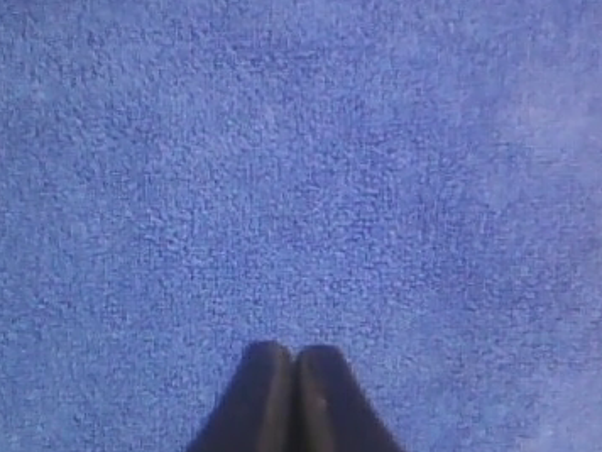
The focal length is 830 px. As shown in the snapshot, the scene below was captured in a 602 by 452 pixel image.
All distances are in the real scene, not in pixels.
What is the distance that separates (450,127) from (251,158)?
3.7 centimetres

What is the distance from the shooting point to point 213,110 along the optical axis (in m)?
0.15

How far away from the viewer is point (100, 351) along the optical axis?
169mm

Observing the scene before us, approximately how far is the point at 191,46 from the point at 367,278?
2.15 inches

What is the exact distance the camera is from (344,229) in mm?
158

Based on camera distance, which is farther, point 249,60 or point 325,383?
point 249,60

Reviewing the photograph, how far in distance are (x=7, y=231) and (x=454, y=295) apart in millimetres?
88

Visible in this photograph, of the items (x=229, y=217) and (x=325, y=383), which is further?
(x=229, y=217)

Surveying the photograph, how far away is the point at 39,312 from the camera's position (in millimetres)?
168

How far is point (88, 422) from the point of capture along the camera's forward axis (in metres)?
0.17

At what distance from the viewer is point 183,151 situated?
157mm

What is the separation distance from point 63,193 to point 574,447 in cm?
11.0

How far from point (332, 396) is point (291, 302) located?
0.207 feet

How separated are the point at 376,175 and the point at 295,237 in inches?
0.77

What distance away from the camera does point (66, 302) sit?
6.58 inches

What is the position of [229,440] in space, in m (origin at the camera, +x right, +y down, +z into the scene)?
(-0.008, 0.023, 0.089)

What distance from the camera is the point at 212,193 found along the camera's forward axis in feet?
0.52

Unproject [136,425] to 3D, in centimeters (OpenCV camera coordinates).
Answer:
(-3.4, 4.1, 17.2)

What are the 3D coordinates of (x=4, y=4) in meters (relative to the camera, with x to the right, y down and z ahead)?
(-0.056, -0.041, 0.154)

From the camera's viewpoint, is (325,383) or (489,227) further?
(489,227)

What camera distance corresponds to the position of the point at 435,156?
0.501 ft
